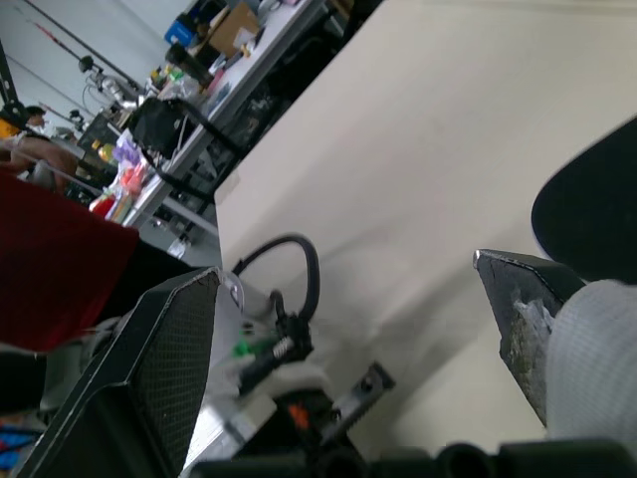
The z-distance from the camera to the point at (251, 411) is 167 mm.
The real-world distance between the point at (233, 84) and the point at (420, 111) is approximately 979 mm.
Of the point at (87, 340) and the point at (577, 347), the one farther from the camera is the point at (87, 340).
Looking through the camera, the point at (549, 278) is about 71 mm away.
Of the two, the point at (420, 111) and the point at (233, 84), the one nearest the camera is the point at (420, 111).
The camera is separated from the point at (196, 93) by 1323 mm.
